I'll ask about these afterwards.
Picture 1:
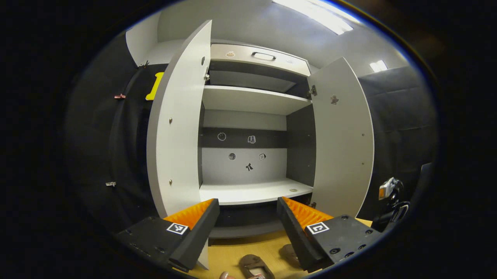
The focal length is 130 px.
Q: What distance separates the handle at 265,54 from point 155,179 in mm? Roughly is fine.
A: 674 millimetres
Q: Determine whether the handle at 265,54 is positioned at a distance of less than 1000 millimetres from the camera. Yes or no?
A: yes
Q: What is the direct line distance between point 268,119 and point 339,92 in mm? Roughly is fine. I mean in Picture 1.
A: 444 millimetres
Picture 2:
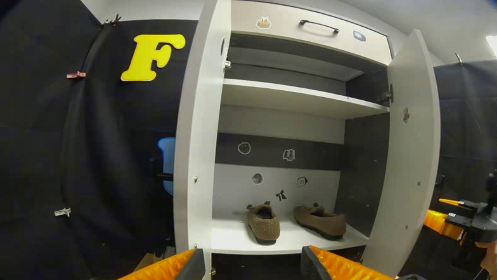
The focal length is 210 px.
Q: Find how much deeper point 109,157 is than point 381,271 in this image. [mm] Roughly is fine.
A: 396 millimetres
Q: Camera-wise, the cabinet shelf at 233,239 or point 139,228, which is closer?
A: the cabinet shelf at 233,239
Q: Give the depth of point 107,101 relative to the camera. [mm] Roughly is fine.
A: 757 millimetres
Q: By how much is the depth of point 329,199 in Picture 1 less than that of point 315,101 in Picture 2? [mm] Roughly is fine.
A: 199 millimetres
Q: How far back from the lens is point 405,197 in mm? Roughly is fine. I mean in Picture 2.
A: 370 millimetres
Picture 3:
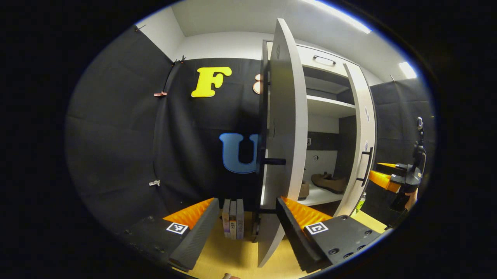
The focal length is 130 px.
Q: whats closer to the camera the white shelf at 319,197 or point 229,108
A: the white shelf at 319,197
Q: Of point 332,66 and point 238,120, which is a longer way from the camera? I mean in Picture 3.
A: point 238,120
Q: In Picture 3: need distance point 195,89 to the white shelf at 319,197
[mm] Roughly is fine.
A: 1075 millimetres
